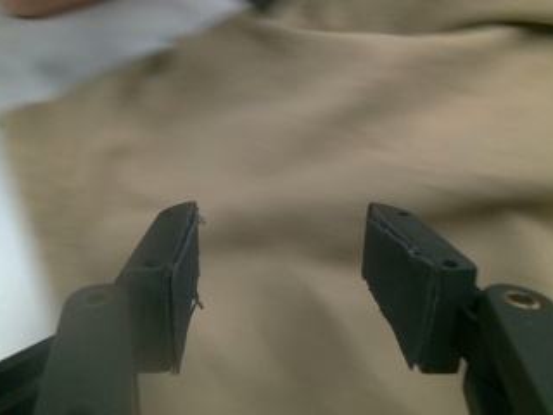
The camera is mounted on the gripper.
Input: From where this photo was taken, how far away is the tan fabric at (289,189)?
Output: About 18.0 cm.
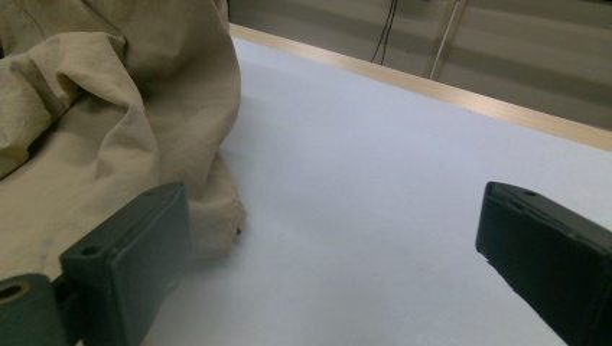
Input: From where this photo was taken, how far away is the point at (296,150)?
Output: About 25.6 cm.
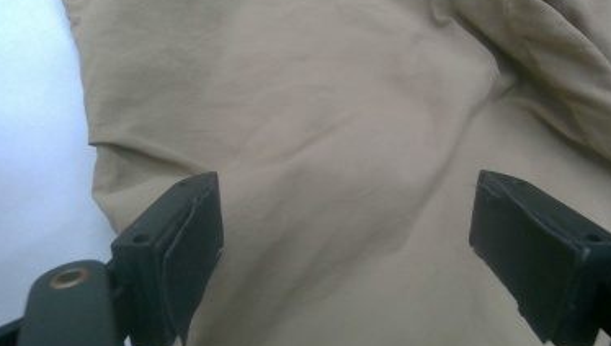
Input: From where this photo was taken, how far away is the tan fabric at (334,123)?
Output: About 19.5 cm.
